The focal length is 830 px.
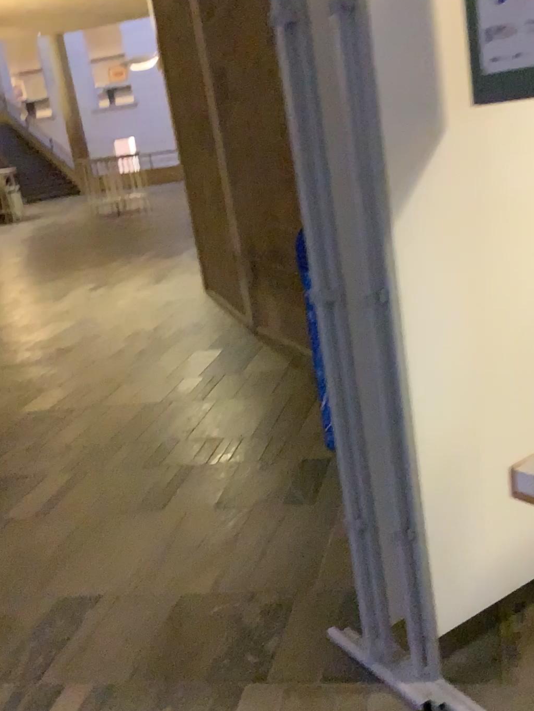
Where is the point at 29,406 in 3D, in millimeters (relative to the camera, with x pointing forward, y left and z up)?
(5021, 1416, -305)

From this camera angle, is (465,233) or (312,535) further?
(312,535)

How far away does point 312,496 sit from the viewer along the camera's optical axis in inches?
129

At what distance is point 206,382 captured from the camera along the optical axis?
15.5 ft

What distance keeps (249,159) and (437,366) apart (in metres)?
3.37

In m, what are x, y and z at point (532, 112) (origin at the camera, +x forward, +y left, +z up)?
(1.97, -0.63, 0.58)

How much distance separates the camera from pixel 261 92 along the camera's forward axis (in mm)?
4737

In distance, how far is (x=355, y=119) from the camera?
1.77 metres

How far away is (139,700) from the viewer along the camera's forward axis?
223 cm

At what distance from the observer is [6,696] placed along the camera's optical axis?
2.34 metres

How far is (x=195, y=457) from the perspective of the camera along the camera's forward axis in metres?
3.82

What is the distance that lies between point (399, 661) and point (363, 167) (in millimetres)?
1262

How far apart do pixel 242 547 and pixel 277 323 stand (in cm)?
216

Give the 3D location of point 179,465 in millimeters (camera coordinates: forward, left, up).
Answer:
(3769, 398, -497)

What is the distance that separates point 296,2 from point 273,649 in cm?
169

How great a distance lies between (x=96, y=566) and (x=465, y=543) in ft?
4.81

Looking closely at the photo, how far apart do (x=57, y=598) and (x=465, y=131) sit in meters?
2.01

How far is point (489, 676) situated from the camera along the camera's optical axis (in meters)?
2.09

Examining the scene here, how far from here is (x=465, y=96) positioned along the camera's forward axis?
72.1 inches

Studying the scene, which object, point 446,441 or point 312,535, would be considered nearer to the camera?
point 446,441
